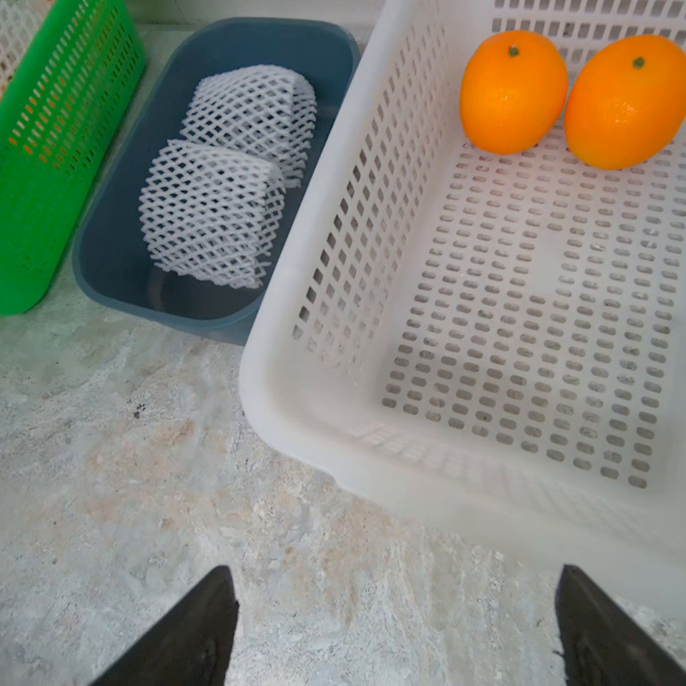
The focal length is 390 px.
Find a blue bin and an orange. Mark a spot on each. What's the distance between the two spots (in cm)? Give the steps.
Blue bin: at (118, 275), depth ≈ 28.9 cm
Orange: at (629, 103), depth ≈ 24.3 cm
Offset in the image plane ≈ 36.6 cm
Depth offset = 28.9 − 24.3 = 4.6 cm
Distance = √(offset in the image plane² + depth offset²) = √(36.6² + 4.6²) = 36.9 cm
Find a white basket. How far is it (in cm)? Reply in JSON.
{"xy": [568, 355], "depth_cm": 25.7}
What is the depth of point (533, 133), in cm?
28.0
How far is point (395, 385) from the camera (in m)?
0.271
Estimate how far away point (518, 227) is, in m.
0.289
